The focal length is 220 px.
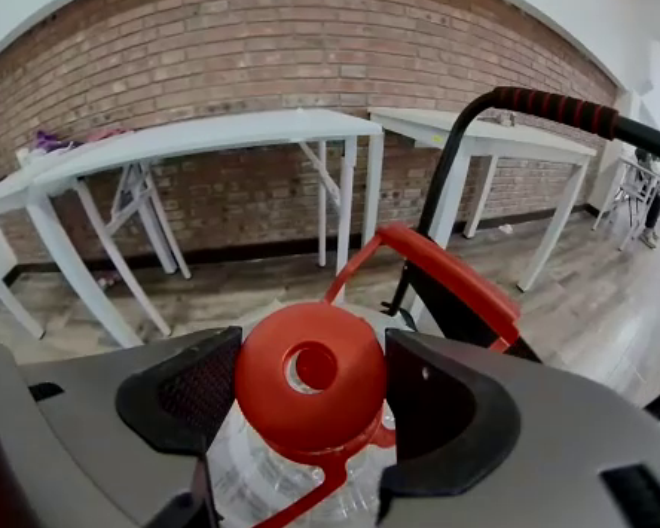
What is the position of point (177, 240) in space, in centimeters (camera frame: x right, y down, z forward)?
(-80.5, -10.3, 103.0)

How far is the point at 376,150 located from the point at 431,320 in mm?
767

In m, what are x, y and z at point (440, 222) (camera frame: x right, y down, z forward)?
(0.298, -0.104, 0.566)

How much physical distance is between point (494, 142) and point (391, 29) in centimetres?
70.0

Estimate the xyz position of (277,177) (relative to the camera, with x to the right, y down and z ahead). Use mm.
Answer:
(-237, -388, 941)

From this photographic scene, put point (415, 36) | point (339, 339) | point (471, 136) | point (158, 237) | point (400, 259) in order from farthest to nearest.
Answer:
point (400, 259) → point (158, 237) → point (415, 36) → point (471, 136) → point (339, 339)

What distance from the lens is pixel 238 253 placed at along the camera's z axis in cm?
116.3

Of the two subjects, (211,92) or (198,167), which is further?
(198,167)

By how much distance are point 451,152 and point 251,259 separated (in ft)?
3.552

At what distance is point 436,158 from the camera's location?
3.409 ft

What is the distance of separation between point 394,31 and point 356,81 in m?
0.284

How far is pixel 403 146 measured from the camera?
96.2 cm

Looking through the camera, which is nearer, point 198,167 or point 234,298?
point 198,167

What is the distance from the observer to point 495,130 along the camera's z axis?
0.469 m

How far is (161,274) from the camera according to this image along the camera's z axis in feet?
3.493

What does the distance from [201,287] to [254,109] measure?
876 mm

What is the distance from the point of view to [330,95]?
0.757m

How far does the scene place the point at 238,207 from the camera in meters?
0.994

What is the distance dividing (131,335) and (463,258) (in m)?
1.650

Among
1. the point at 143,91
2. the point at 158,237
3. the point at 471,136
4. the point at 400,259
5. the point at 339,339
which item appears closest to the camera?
the point at 339,339

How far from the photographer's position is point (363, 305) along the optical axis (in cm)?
99.8

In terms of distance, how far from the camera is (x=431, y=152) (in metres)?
1.014

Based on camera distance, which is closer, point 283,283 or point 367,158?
point 367,158
